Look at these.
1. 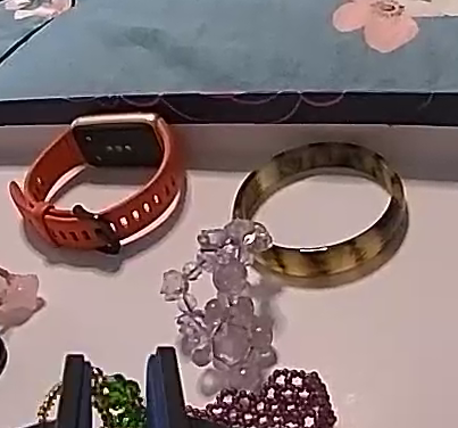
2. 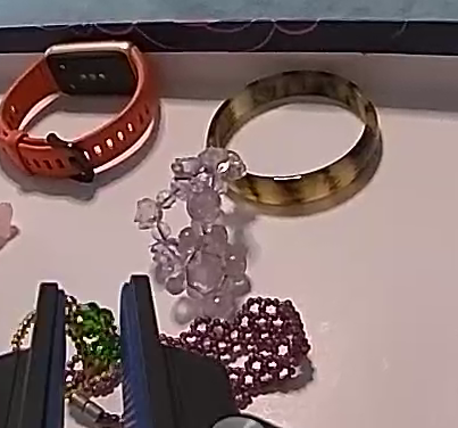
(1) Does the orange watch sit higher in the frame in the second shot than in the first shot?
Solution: yes
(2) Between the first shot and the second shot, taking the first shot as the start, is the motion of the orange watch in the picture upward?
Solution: yes
